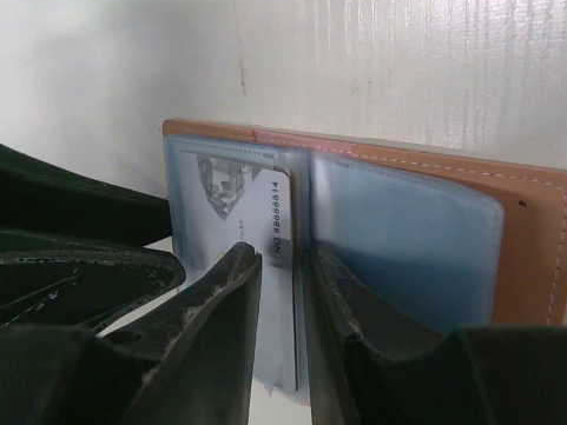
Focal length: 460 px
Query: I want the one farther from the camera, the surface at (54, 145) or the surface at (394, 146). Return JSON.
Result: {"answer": "surface at (54, 145)"}
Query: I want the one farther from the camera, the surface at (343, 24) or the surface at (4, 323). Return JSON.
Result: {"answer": "surface at (4, 323)"}
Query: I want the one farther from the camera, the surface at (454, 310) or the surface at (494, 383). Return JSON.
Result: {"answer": "surface at (454, 310)"}
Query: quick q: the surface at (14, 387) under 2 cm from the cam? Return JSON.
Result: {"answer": false}
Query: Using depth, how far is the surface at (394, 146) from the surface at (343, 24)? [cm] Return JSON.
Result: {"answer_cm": 3.7}
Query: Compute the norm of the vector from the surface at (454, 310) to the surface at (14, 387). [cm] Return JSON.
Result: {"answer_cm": 10.7}
